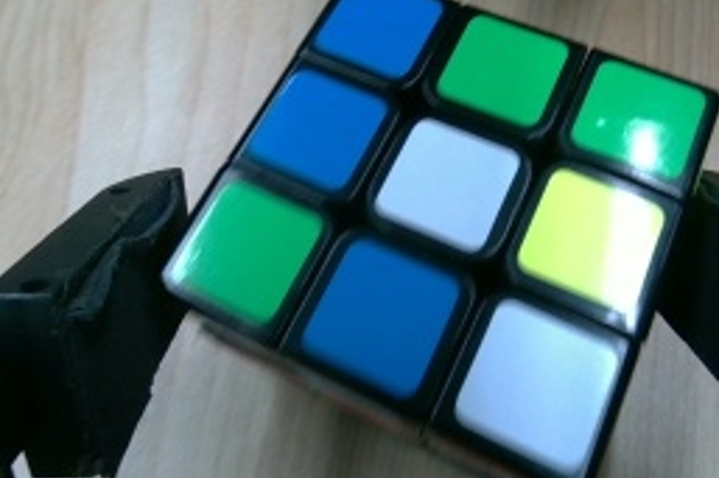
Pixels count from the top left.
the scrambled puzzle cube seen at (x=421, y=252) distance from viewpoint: 0.07 metres.
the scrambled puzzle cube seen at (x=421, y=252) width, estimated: 0.05 metres.
